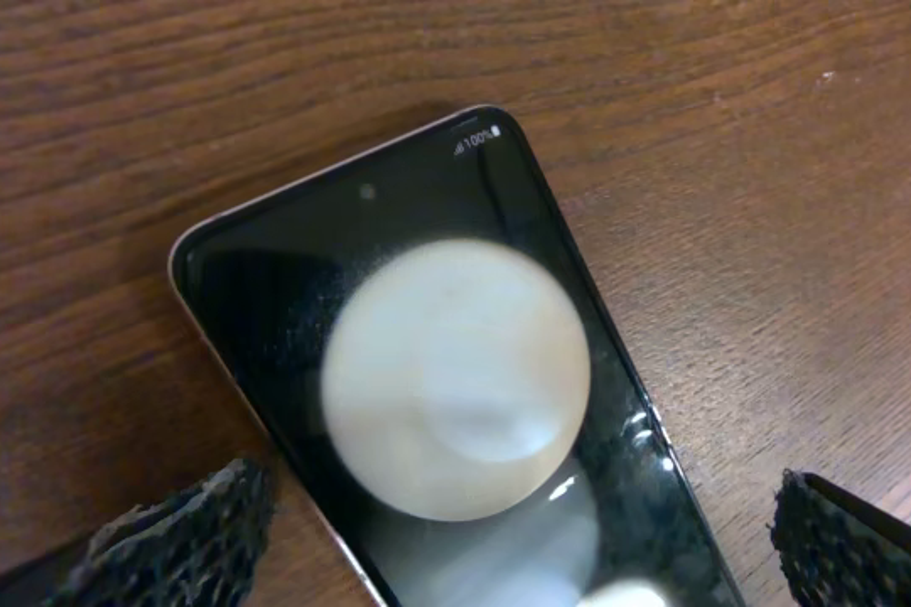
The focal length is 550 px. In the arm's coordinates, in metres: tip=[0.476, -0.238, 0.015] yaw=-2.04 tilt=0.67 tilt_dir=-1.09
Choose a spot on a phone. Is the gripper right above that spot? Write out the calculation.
Phone: pixel (604, 542)
Spot straight below the gripper: (494, 478)
Gap right in the picture ≈ 0.028 m
Gap up in the picture ≈ -0.017 m
Picture right, in the arm's axes = (cos(yaw), sin(yaw)) = (cos(-2.04), sin(-2.04)) = (-0.452, -0.892)
Picture up, in the arm's axes = (-sin(yaw), cos(yaw)) = (0.892, -0.452)
Move = gap right · picture right + gap up · picture up = 0.028 · (-0.452, -0.892) + (-0.017) · (0.892, -0.452) = (-0.028, -0.017) m
New position = tip + move = (0.476, -0.238) + (-0.028, -0.017) = (0.448, -0.255) m
Distance to move = √((-0.028)² + (-0.017)²) = 0.033 m
Lined up (within 0.02 m)? 0.033 ≥ 0.02, so no
